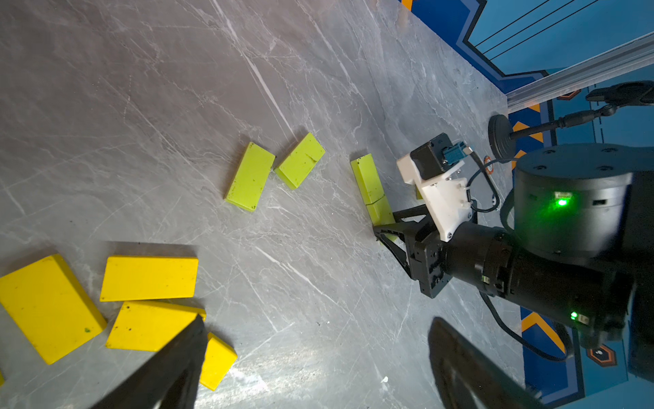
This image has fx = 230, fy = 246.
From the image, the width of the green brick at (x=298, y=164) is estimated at 3.0 cm.
